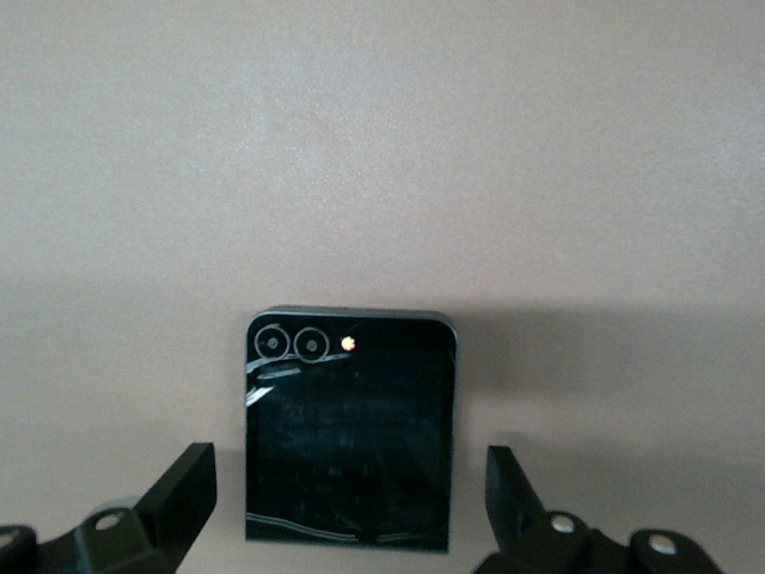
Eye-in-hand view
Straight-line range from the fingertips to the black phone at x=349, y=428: 0.015 m.
